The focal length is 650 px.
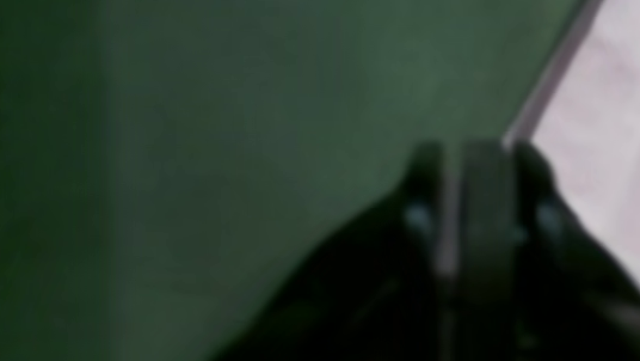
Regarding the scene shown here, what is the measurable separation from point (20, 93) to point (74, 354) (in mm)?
61

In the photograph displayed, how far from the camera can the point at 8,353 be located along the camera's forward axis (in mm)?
162

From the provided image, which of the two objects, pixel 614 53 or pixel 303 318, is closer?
pixel 303 318

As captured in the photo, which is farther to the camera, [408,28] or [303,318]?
[408,28]

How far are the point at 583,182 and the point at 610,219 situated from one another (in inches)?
0.44

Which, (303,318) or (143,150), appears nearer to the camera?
(303,318)

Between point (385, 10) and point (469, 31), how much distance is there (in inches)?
0.83

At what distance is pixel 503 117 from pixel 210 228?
74mm

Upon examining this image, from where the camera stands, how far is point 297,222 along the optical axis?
15.6 cm

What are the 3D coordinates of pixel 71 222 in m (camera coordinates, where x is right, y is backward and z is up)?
(-0.055, -0.164, -0.010)

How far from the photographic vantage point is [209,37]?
0.165 m

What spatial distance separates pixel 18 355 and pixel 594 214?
0.446 feet

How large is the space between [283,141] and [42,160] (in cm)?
5.5

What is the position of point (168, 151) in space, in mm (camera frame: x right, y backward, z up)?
(-33, -163, 6)

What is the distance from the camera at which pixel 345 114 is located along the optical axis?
158 millimetres

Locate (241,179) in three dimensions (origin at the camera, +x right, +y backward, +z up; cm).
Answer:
(-1.7, -16.0, 0.0)

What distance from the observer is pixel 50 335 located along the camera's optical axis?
0.530 ft

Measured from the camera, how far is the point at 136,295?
16.0 centimetres

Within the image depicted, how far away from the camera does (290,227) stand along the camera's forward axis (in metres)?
0.157

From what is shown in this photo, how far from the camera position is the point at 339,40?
16.0 centimetres

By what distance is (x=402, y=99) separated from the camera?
15.6cm
